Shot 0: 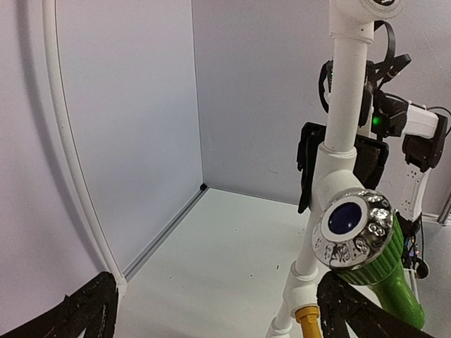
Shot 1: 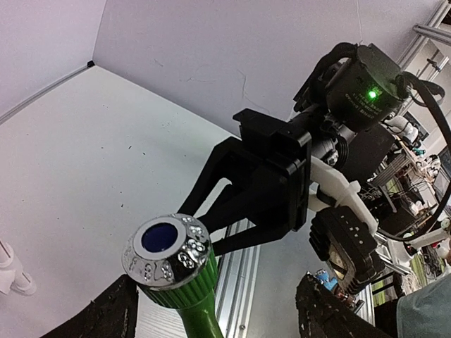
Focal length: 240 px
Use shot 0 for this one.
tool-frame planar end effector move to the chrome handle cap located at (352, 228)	Right by 0.071 metres, up by 0.008 metres
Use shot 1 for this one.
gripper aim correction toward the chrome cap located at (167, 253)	Left by 0.020 metres, up by 0.018 metres
